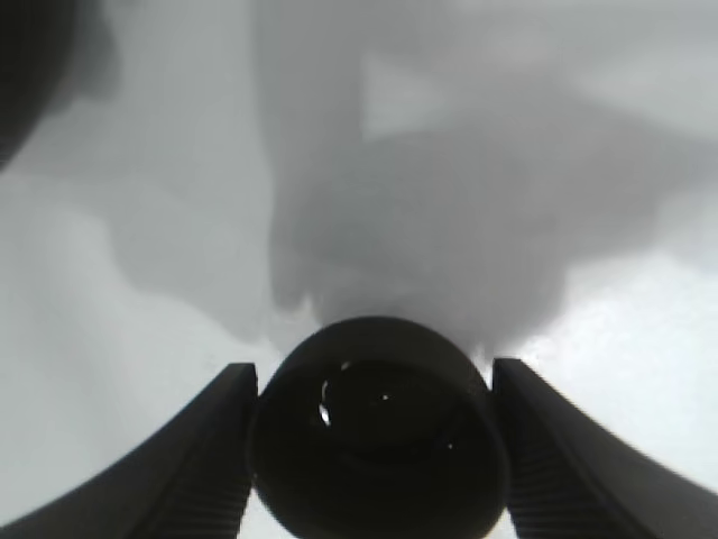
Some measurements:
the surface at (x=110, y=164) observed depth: 0.14 meters.
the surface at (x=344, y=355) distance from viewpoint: 0.12 meters.
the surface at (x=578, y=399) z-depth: 0.14 meters.
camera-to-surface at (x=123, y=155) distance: 0.13 meters.
